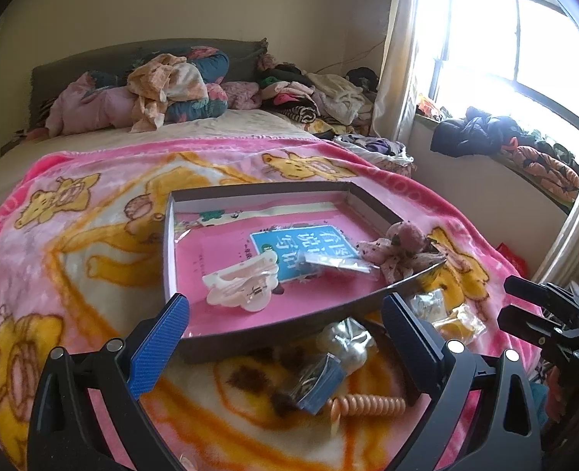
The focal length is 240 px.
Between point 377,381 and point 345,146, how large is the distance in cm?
142.4

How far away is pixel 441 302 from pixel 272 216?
9.97 inches

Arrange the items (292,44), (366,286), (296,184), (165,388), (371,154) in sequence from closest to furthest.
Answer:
(165,388) < (366,286) < (296,184) < (371,154) < (292,44)

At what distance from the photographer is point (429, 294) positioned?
225 millimetres

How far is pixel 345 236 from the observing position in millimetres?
324

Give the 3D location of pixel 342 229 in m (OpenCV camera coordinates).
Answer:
(0.077, -0.008, 0.337)

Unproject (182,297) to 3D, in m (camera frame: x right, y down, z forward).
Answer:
(-0.051, 0.030, 0.102)

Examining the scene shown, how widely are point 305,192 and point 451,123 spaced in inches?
64.63

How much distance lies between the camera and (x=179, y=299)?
0.100 meters

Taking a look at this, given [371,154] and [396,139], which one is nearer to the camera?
[371,154]

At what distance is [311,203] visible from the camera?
386 millimetres

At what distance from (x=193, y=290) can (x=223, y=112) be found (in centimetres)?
118.8

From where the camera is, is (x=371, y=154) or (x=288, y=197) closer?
(x=288, y=197)

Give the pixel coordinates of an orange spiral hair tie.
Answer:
(369, 406)

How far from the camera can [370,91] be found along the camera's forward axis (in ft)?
5.554

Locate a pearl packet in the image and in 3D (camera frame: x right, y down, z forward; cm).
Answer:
(346, 342), at (4.3, 8.0, 16.1)

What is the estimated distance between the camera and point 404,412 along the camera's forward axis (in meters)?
0.139

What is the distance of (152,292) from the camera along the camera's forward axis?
0.197 meters

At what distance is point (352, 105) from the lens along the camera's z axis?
59.29 inches
